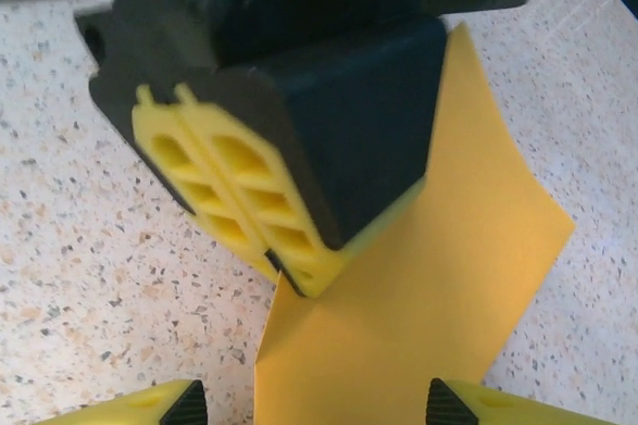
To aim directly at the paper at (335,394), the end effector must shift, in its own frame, down.
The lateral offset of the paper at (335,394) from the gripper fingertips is 0.6 cm right.
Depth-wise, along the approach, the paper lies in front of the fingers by 3.4 cm.
